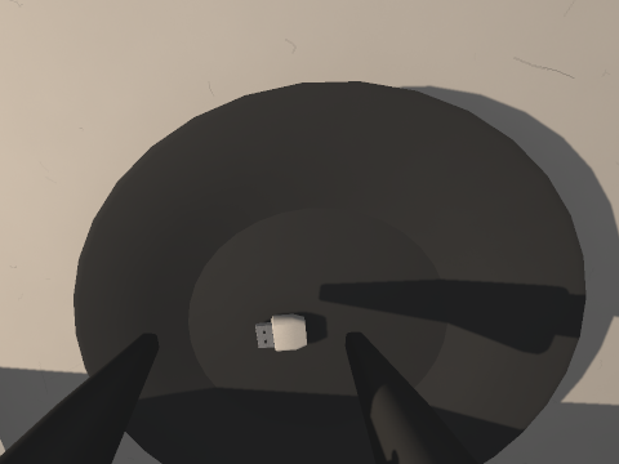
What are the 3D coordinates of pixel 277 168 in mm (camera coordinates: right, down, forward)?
(-15, -28, 129)

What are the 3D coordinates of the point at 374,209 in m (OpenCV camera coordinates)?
(0.029, -0.011, 0.146)

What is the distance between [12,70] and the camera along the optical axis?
4.45 inches

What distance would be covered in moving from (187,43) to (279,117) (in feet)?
0.172

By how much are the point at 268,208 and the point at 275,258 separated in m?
0.027

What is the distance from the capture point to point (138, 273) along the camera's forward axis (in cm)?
13.6

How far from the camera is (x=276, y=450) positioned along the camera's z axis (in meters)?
0.186

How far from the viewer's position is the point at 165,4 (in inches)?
4.47

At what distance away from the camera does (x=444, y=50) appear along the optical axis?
0.132 m

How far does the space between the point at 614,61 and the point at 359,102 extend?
11.0cm

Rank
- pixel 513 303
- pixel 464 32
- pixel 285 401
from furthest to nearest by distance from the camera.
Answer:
pixel 285 401
pixel 513 303
pixel 464 32

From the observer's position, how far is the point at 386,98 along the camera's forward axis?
0.381 ft

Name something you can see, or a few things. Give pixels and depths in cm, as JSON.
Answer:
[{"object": "plug", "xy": [283, 333], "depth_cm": 15.5}, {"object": "plate", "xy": [342, 255], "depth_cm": 15.3}]

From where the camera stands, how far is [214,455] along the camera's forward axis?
0.177 m

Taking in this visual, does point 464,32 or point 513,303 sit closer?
point 464,32

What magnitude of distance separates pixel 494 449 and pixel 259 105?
0.220 m

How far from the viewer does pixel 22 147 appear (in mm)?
123

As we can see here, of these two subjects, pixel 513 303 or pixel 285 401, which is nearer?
pixel 513 303
